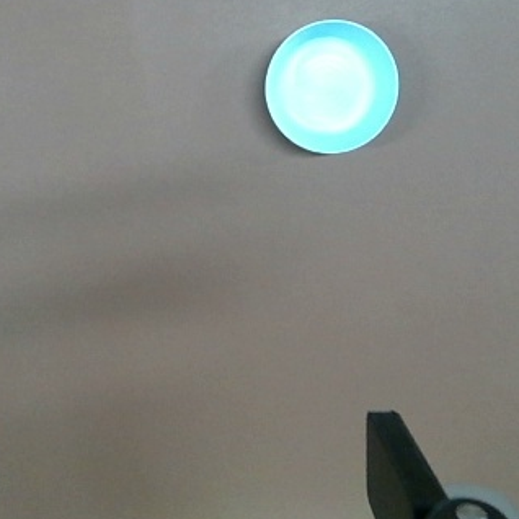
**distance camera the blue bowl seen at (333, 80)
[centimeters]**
The blue bowl seen at (333, 80) sits about 60.8 centimeters away.

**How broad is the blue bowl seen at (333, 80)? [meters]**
The blue bowl seen at (333, 80): about 0.123 meters.

